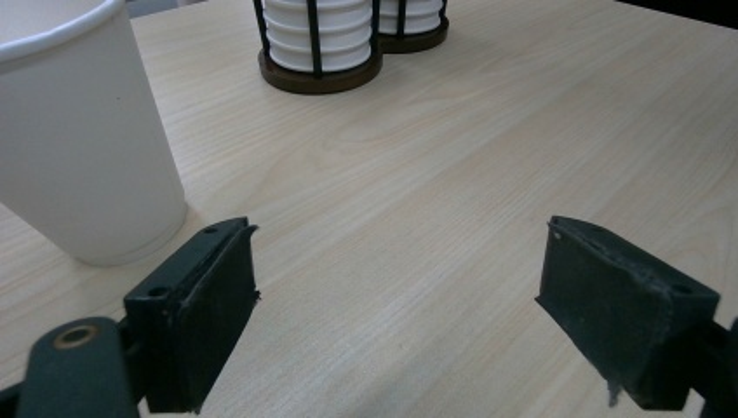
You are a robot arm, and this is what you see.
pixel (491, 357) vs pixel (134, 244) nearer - Pixel (491, 357).
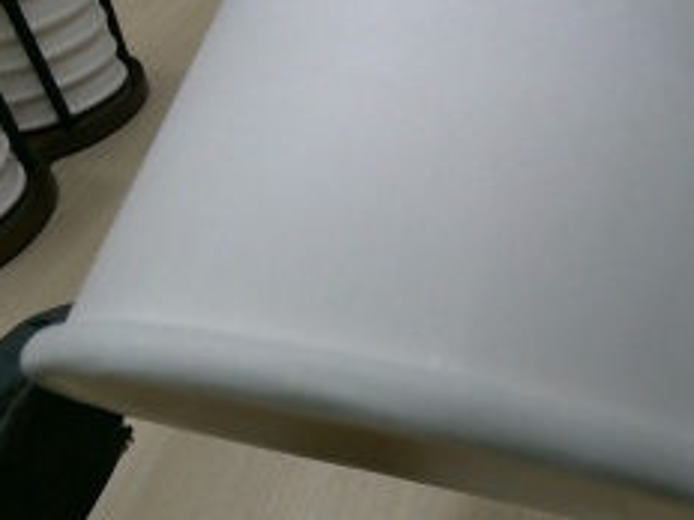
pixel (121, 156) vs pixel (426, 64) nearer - Pixel (426, 64).
